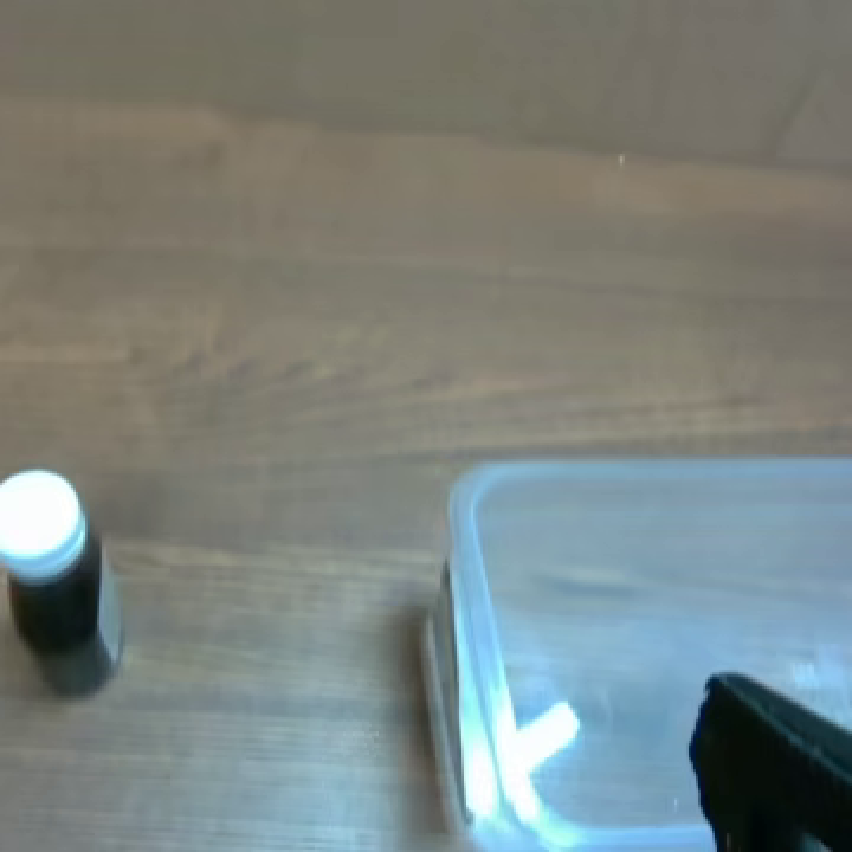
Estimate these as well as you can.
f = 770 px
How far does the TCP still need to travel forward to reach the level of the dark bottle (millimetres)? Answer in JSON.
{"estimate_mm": 139}
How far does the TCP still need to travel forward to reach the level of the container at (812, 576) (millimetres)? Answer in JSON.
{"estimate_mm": 248}
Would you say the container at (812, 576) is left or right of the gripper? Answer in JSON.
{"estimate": "right"}
